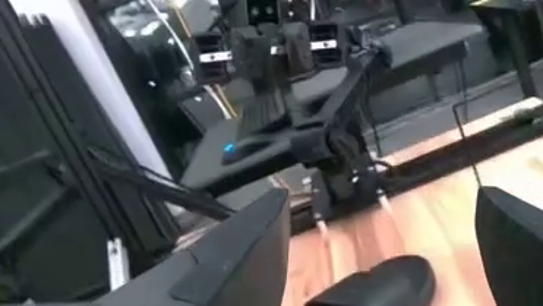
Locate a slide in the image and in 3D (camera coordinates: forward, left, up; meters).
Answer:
[365,297], at (0.457, -0.091, -0.139)

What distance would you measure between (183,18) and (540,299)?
3813 millimetres

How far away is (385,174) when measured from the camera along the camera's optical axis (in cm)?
79.1

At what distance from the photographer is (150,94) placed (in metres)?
3.917

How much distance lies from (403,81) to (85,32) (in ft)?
10.306

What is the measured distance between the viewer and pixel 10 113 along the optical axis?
3.190 m

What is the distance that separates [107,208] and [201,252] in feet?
2.512

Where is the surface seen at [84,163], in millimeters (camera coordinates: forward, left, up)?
(778, 281, -14)

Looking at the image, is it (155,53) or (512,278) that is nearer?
(512,278)

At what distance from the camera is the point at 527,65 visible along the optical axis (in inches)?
100.30

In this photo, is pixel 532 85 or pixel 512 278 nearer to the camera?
pixel 512 278

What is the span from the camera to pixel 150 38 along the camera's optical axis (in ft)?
12.379

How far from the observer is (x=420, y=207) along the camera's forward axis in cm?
68.8

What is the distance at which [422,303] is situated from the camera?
1.567 feet

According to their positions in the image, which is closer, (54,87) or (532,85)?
(54,87)

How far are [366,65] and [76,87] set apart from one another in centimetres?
315.3

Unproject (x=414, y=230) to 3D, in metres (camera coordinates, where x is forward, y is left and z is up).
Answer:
(0.639, -0.198, -0.107)

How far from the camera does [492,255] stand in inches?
3.61
